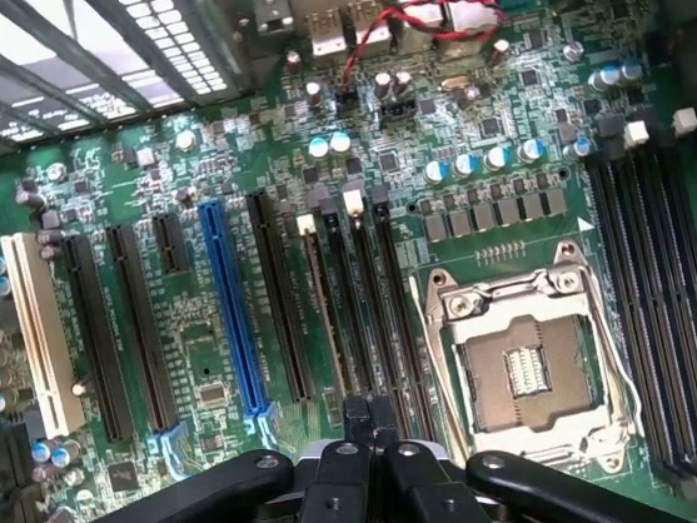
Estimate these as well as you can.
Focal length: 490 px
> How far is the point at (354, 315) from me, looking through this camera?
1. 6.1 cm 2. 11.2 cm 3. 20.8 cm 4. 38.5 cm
3
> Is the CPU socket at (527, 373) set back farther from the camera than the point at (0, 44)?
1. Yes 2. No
1
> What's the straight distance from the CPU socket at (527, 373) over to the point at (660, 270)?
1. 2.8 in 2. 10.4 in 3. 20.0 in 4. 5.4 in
1
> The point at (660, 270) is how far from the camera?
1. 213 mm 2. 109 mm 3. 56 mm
1
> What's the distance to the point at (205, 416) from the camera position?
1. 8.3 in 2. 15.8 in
1
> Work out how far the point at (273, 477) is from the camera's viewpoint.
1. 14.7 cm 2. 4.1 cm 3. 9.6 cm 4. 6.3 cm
3
